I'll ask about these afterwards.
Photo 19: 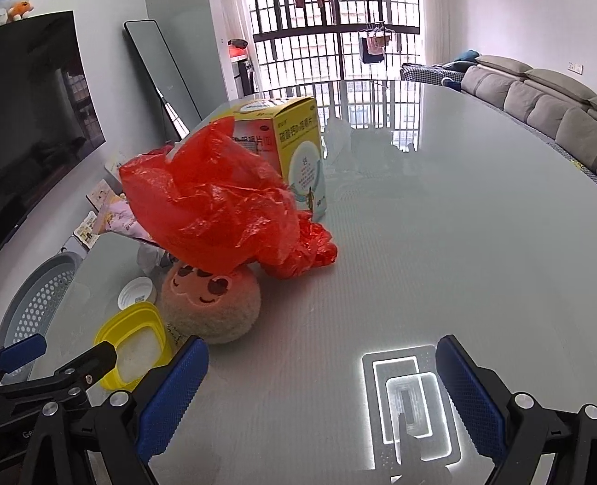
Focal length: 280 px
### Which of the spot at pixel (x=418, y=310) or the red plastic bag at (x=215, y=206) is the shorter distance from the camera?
Looks like the red plastic bag at (x=215, y=206).

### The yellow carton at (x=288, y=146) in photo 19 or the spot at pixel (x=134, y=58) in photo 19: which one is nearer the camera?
The yellow carton at (x=288, y=146) in photo 19 is in front.

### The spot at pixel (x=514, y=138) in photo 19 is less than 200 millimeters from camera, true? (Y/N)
N

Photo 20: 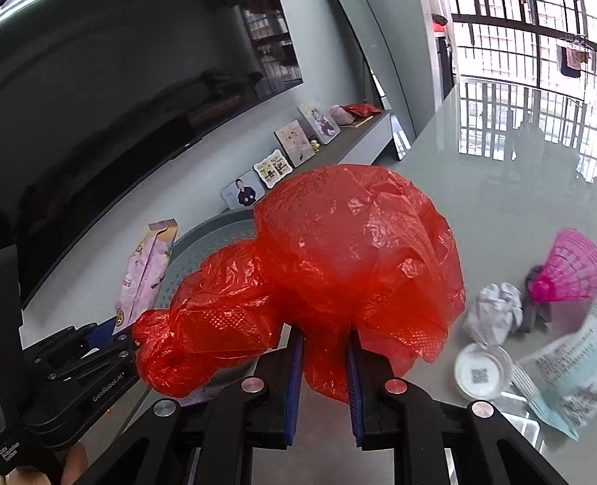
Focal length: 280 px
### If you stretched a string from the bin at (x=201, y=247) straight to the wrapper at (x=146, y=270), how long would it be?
Around 225 millimeters, point to point.

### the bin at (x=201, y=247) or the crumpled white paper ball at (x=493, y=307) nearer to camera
The crumpled white paper ball.

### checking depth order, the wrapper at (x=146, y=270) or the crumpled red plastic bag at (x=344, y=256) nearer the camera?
That's the crumpled red plastic bag.

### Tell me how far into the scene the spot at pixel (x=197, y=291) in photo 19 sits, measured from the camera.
Somewhere near 169 millimeters.

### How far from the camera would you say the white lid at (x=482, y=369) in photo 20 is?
It's roughly 141 millimeters from the lens.

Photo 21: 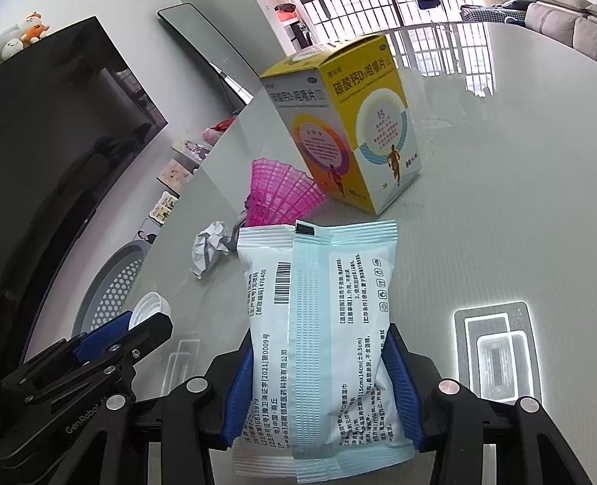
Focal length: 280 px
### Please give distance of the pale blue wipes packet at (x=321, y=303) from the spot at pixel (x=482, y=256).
I'd say 113 millimeters.

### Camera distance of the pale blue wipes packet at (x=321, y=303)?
Roughly 103 millimeters from the viewpoint.

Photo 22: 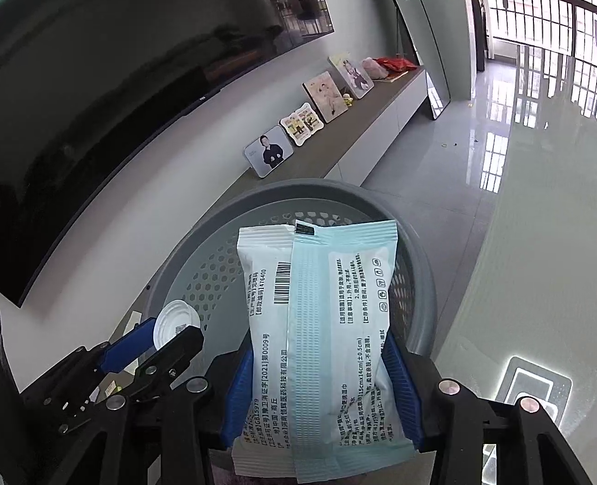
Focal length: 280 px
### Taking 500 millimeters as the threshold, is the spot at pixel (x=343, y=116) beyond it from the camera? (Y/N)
Y

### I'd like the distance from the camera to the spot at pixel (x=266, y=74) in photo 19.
The spot at pixel (x=266, y=74) in photo 19 sits about 3328 millimeters away.

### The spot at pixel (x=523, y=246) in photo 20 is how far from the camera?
The depth is 201 millimeters.

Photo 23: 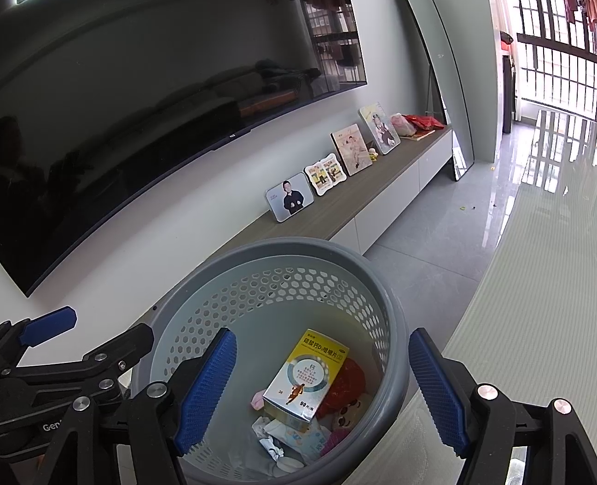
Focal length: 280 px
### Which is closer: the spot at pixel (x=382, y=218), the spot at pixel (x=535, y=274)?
The spot at pixel (x=535, y=274) is nearer the lens.

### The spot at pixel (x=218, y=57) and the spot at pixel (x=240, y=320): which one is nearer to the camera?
The spot at pixel (x=240, y=320), by the look of it.

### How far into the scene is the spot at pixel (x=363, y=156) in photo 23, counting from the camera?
I'd say 1125 millimeters.

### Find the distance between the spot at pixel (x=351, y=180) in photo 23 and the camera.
I'd say 1083 millimeters.

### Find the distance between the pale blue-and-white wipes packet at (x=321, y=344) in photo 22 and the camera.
Roughly 95 millimeters from the viewpoint.

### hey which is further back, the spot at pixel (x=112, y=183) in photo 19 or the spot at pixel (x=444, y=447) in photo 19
The spot at pixel (x=112, y=183) in photo 19, it's more distant.

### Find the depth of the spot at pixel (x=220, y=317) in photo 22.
About 328 millimeters from the camera.

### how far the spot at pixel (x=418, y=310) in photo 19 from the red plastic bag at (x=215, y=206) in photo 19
Around 153 millimeters.

